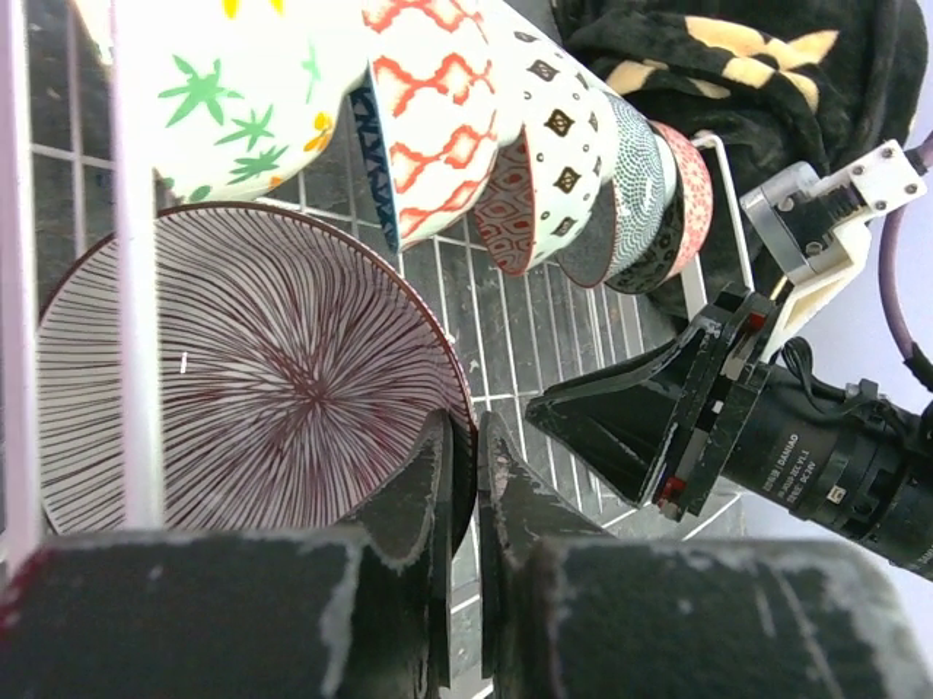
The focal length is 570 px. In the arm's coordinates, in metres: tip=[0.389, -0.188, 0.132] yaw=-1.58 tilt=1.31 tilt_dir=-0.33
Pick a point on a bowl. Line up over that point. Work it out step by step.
Bowl: pixel (306, 364)
Going straight down, the gripper lands at: (371, 435)
Offset right in the image ~ -0.017 m
Offset up in the image ~ 0.022 m
Image right, in the arm's axes = (cos(yaw), sin(yaw)) = (cos(-1.58), sin(-1.58)) = (-0.009, -1.000)
Image up, in the arm's axes = (-sin(yaw), cos(yaw)) = (1.000, -0.009)
Move = offset right * image right + offset up * image up = -0.017 * (-0.009, -1.000) + 0.022 * (1.000, -0.009) = (0.022, 0.017) m
New position = tip + move = (0.389, -0.188) + (0.022, 0.017) = (0.411, -0.171) m
Distance to move = sqrt(0.022**2 + 0.017**2) = 0.028 m
Lined up already (within 0.02 m)? 0.028 >= 0.02, so no
